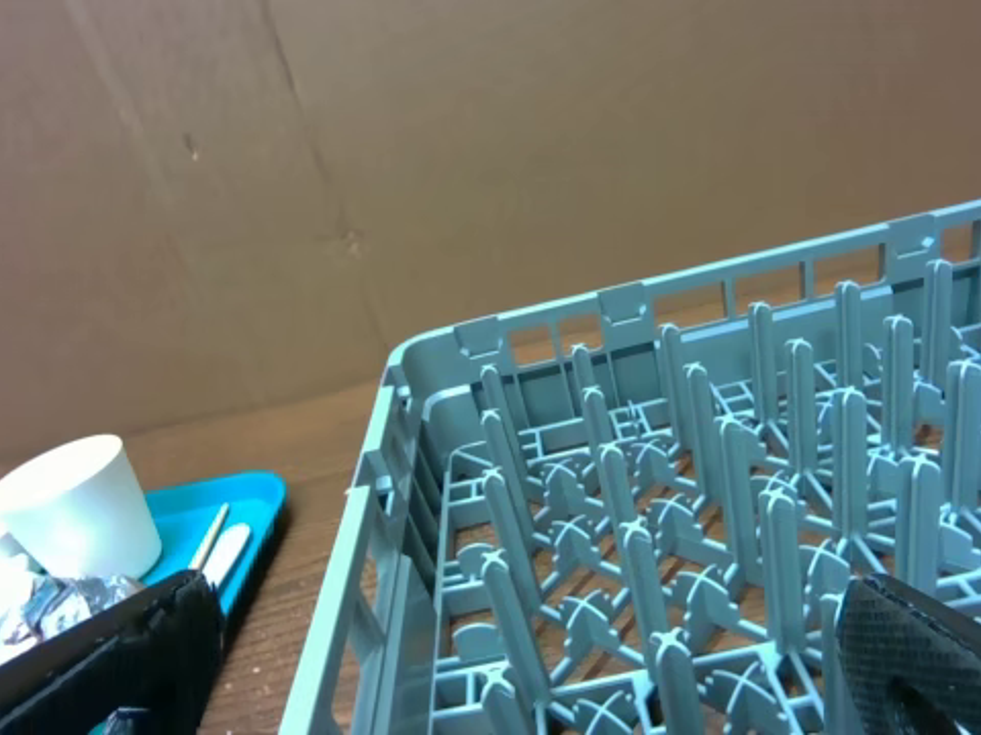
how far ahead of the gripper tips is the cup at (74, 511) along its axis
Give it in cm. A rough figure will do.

25 centimeters.

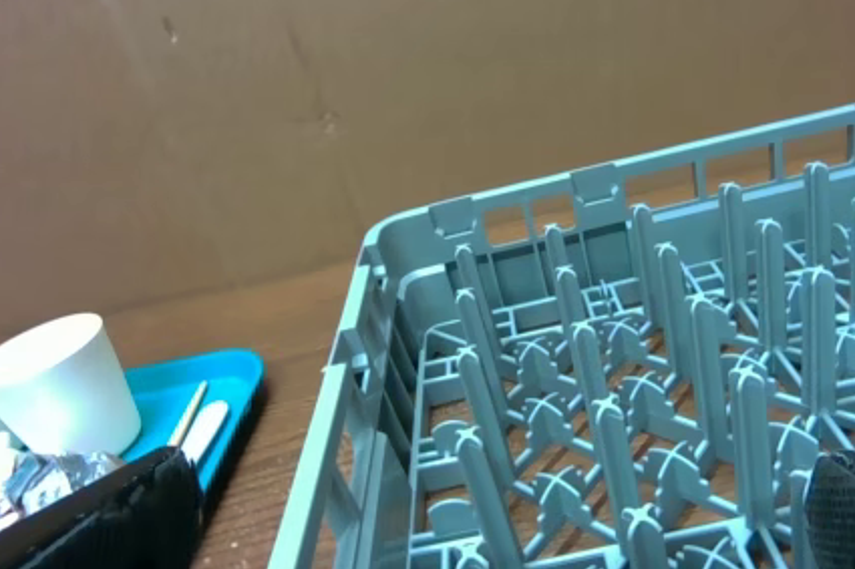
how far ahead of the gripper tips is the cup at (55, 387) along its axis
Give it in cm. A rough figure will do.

25 centimeters.

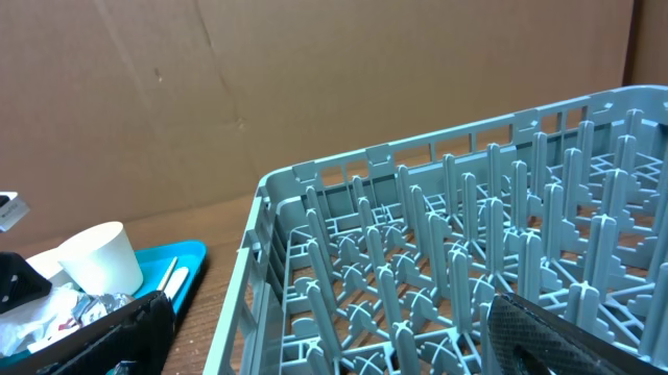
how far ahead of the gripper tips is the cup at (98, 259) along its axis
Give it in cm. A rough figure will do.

25 centimeters.

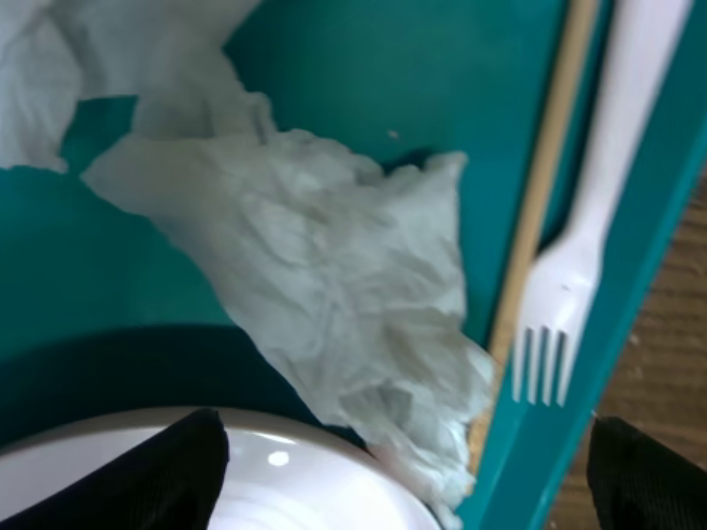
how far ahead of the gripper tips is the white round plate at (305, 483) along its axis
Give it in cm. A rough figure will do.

4 centimeters.

